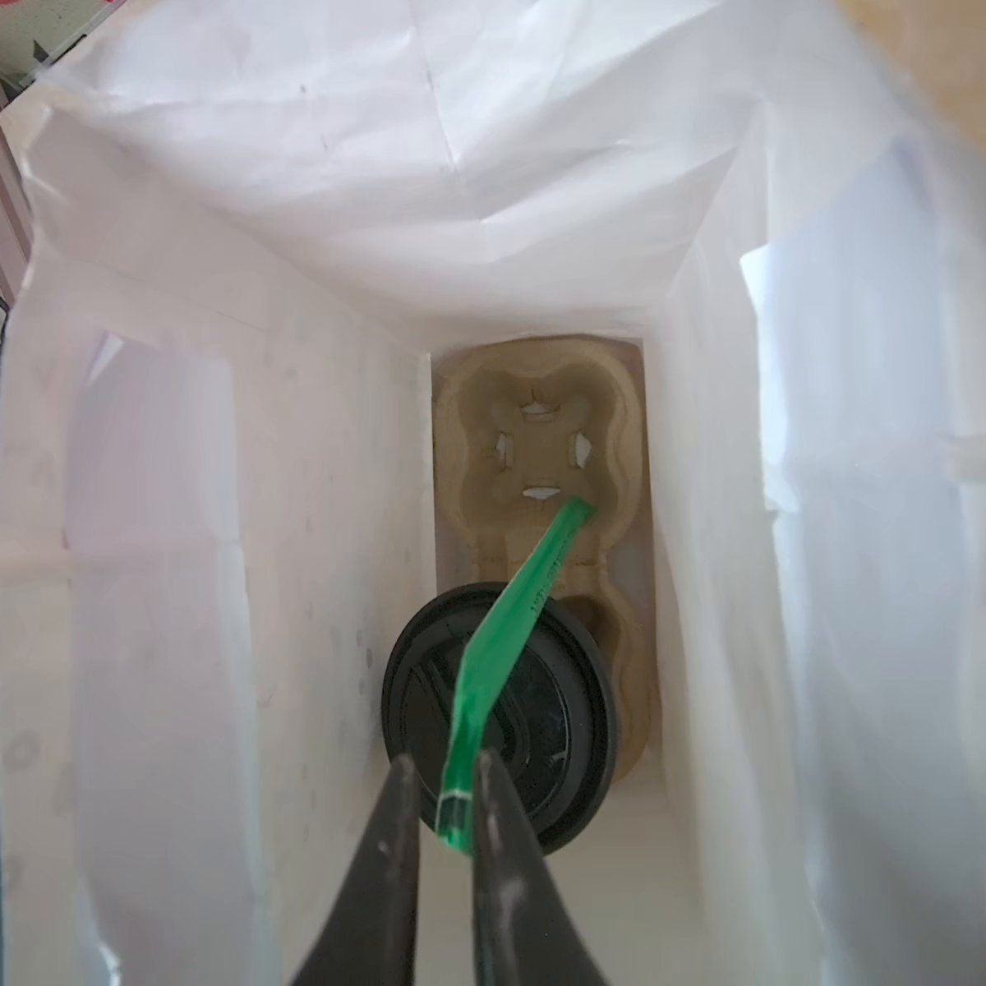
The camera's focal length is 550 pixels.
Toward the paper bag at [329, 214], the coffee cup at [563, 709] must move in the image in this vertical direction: up.
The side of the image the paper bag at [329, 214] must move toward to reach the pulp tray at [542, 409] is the right.
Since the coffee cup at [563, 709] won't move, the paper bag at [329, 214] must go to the right in the image to meet it.
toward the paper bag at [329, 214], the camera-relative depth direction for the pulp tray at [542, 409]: closer
